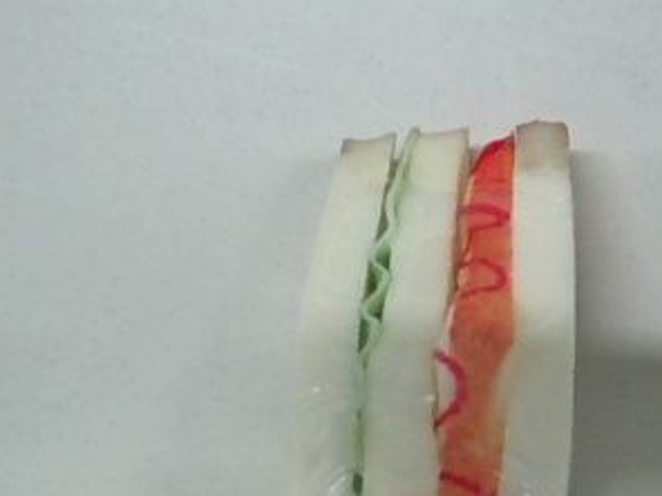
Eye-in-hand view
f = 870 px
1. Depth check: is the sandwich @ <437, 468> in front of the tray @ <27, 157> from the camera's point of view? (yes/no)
Yes.
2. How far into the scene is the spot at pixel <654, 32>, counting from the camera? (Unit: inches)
7.5 in.
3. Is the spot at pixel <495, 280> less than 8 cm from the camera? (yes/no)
No.
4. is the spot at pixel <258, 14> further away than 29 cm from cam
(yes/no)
No.
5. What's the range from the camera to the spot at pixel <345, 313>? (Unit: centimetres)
14.8 cm.
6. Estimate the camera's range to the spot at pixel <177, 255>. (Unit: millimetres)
220 mm.
